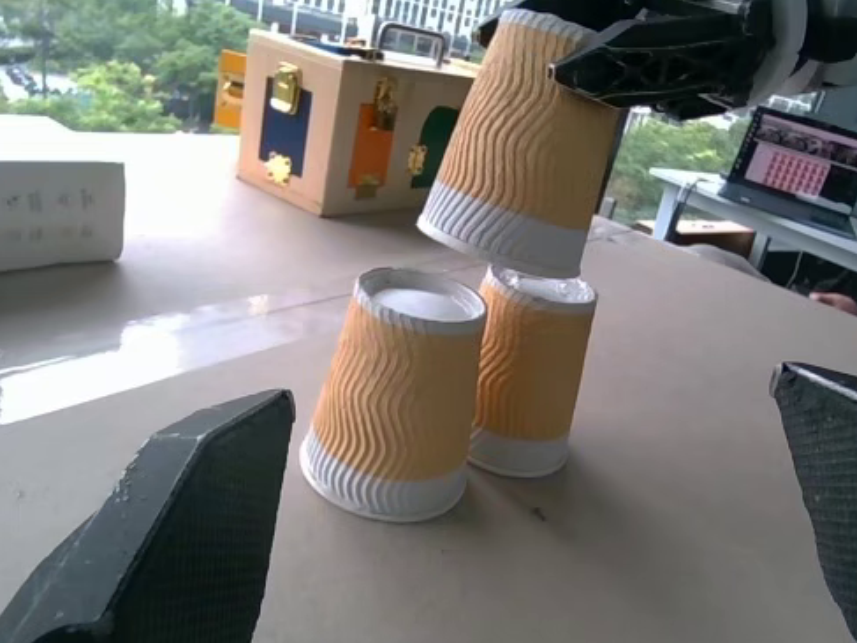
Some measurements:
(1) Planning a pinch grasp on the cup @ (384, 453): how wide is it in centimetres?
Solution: Close to 5.9 cm.
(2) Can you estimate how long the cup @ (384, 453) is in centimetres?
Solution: My estimate is 10.2 cm.
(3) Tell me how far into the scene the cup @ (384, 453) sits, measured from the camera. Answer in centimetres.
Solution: It's 27.2 cm away.
